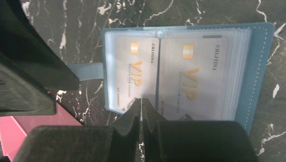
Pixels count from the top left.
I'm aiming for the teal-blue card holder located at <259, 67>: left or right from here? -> right
